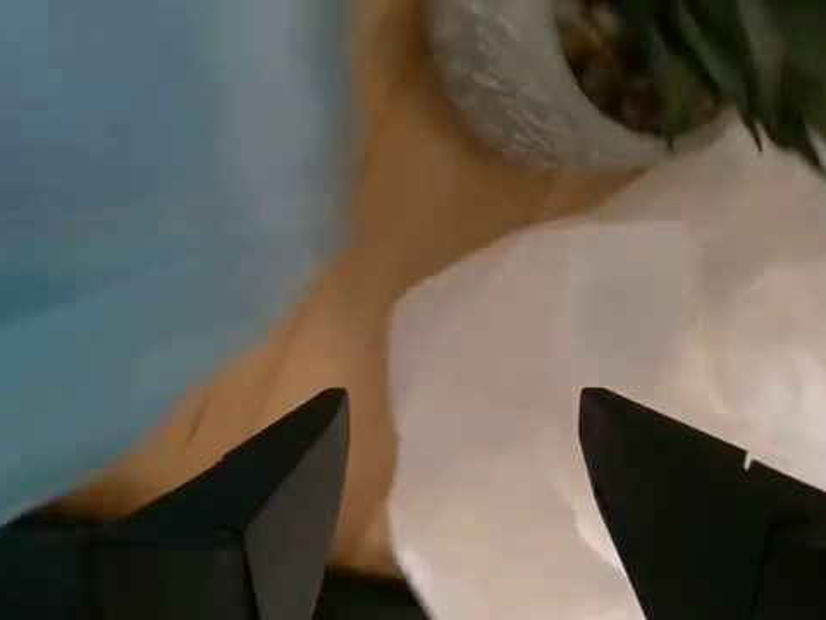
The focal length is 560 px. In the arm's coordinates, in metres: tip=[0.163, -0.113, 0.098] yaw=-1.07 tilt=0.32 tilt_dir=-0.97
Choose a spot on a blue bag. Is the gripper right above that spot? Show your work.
Blue bag: pixel (43, 224)
Spot straight below the gripper: (349, 280)
Offset right in the picture ~ -0.093 m
Offset up in the picture ~ 0.028 m
Picture right, in the arm's axes = (cos(yaw), sin(yaw)) = (cos(-1.07), sin(-1.07)) = (0.480, -0.877)
Picture up, in the arm's axes = (-sin(yaw), cos(yaw)) = (0.877, 0.480)
Move = offset right * picture right + offset up * picture up = -0.093 * (0.480, -0.877) + 0.028 * (0.877, 0.480) = (-0.020, 0.095) m
Goal = tip + move = (0.163, -0.113) + (-0.020, 0.095) = (0.143, -0.018) m
Length of the move = sqrt((-0.020)**2 + 0.095**2) = 0.097 m
Lined up (within 0.02 m)? 0.097 >= 0.02, so no
